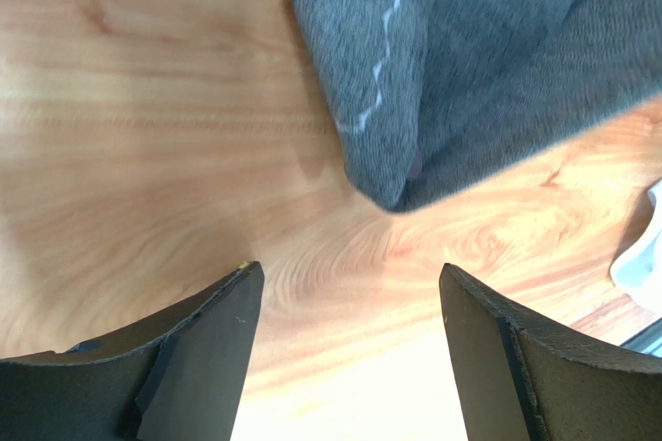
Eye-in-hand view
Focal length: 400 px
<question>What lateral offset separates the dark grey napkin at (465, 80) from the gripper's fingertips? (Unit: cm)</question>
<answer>right: 4.8 cm</answer>
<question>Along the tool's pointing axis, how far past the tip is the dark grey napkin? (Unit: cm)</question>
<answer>7.5 cm</answer>
